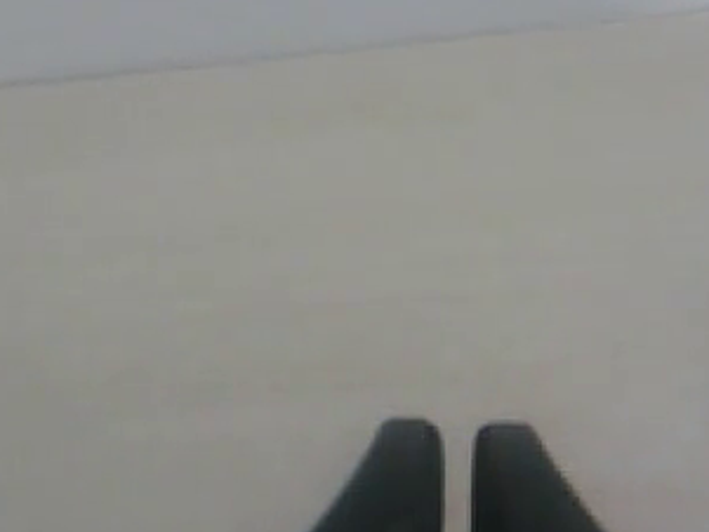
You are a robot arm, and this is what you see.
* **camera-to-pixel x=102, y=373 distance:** 43.0 cm
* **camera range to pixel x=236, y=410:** 39.9 cm
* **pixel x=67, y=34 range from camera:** 60.4 cm
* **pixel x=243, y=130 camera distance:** 56.1 cm
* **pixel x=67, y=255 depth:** 49.8 cm
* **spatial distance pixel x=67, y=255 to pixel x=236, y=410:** 13.7 cm
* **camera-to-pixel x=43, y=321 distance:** 46.2 cm
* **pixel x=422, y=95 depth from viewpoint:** 56.4 cm
